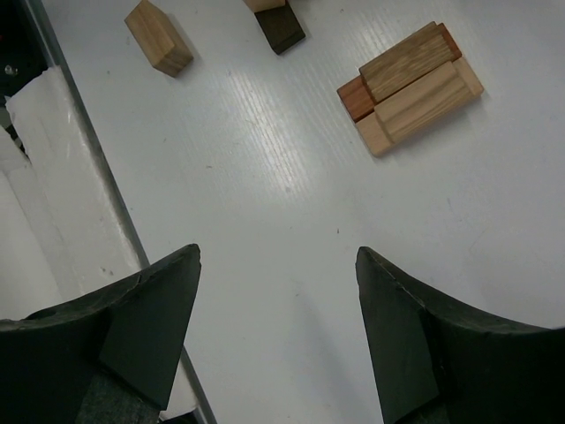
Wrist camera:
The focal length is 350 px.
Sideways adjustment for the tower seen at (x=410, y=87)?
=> right by 9.0 centimeters
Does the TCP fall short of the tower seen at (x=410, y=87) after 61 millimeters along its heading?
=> yep
